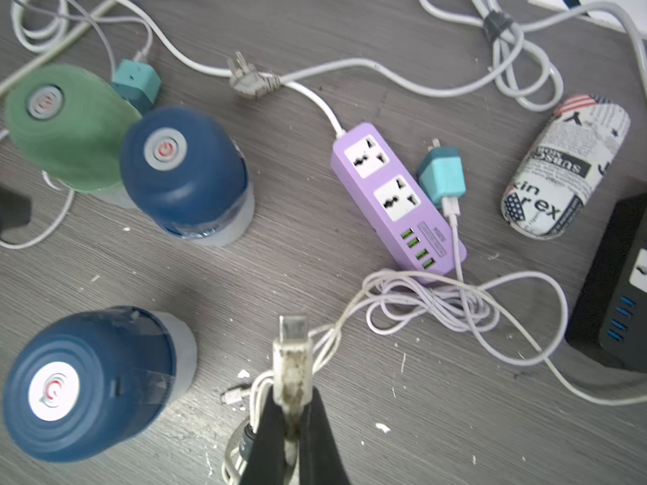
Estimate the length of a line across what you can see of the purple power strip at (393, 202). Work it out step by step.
Physical span ≈ 15.6 cm
Edges: (345, 134), (444, 274)
Span in the image = √((444 − 345)² + (274 − 134)²) = 171 px
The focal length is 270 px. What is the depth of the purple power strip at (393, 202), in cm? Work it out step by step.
Distance = focal length × physical span ÷ span in the image = 270 × 15.6 ÷ 171 = 24.6 cm
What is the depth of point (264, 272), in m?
0.28
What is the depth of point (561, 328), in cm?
22.8
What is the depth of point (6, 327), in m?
0.28
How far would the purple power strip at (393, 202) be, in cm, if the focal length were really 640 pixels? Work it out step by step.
Distance = focal length × physical span ÷ span in the image = 640 × 15.6 ÷ 171 = 58.4 cm
